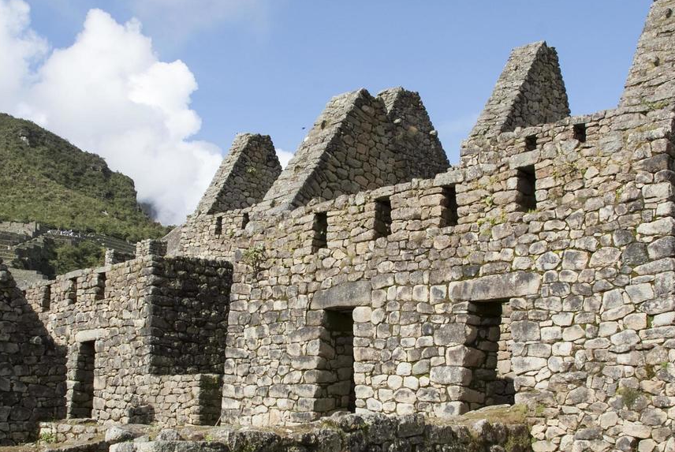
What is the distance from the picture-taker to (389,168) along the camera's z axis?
15.1 meters

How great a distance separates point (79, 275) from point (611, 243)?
10.0 meters

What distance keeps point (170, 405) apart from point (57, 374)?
1672 millimetres

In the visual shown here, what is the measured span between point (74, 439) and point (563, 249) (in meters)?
5.72

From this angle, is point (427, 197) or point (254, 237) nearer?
point (427, 197)

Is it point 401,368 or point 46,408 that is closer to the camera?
point 401,368

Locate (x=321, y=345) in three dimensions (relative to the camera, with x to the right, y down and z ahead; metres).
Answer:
(-0.19, 1.41, 10.58)

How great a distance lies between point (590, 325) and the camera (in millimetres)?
8330

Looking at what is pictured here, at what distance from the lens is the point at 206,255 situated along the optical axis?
57.1 feet

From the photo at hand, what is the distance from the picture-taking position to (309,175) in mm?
13213

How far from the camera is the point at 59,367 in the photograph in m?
12.7

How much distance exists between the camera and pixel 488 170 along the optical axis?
31.2 ft

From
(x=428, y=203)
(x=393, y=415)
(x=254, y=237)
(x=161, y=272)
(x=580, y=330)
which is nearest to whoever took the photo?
(x=393, y=415)

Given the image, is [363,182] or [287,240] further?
[363,182]

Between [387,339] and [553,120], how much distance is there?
8023 millimetres

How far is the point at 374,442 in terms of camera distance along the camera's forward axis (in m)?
6.43

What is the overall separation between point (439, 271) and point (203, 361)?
587 cm

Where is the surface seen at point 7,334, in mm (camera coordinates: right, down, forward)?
(-4584, 1509, 12313)

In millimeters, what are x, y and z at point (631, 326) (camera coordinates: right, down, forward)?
(2610, 894, 8051)

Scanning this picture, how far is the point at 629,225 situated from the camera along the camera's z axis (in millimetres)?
8256

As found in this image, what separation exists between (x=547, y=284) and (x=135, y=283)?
758 centimetres

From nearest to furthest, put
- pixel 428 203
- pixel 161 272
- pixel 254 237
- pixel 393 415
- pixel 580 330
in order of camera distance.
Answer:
pixel 393 415, pixel 580 330, pixel 428 203, pixel 254 237, pixel 161 272

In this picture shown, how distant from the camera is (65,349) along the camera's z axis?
14363mm
